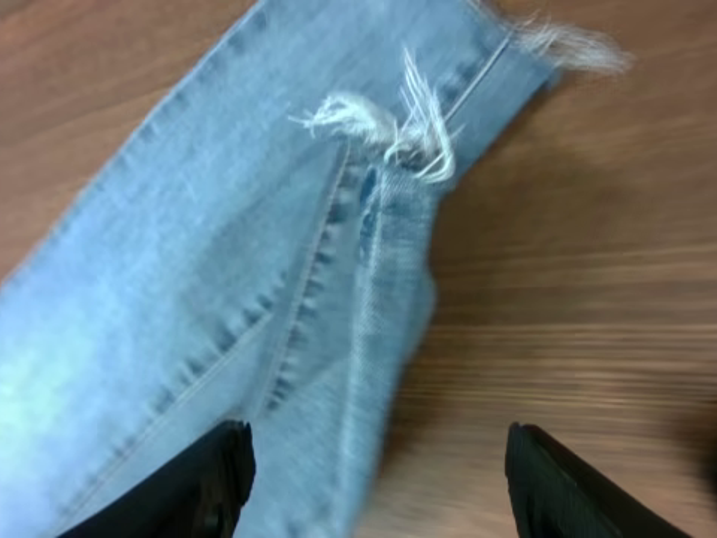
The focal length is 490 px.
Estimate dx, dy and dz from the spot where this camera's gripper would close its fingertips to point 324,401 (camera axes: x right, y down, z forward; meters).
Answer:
(-0.018, 0.023, 0.117)

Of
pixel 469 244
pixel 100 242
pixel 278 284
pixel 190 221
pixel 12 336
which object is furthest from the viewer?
pixel 12 336

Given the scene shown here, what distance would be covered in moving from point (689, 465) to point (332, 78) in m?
0.203

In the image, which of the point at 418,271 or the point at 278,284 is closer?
the point at 418,271

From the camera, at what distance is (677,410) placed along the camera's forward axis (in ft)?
0.497

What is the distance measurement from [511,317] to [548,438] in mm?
100

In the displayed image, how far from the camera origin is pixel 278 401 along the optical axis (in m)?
0.223

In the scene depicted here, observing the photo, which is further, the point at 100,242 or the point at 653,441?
the point at 100,242

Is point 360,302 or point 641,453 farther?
point 360,302

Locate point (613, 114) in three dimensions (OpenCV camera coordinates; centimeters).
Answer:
(9.0, -5.4, 16.6)

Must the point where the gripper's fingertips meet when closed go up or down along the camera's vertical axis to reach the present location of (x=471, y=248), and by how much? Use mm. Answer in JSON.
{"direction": "up", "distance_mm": 42}

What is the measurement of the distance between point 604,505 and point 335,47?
0.692 feet

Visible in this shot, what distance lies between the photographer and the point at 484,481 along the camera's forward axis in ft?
0.585

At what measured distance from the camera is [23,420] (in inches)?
12.18

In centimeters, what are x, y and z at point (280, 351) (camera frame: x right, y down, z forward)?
(-3.6, 3.8, 22.4)

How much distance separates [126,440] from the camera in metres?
0.267

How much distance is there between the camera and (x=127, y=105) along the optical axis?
283mm

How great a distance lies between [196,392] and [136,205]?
4.31 inches

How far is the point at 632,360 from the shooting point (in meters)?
0.158

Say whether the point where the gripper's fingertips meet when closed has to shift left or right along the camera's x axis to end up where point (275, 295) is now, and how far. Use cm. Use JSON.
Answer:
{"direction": "left", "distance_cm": 4.2}

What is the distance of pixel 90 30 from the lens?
11.90 inches

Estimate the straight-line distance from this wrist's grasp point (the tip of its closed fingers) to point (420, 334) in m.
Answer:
0.101

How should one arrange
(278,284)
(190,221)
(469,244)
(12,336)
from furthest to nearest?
1. (12,336)
2. (190,221)
3. (278,284)
4. (469,244)

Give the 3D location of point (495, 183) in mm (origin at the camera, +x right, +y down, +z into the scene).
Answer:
(53, -33, 184)

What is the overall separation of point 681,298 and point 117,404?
27.4cm

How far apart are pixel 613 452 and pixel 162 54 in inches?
11.37

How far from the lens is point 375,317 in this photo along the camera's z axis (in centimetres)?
20.3
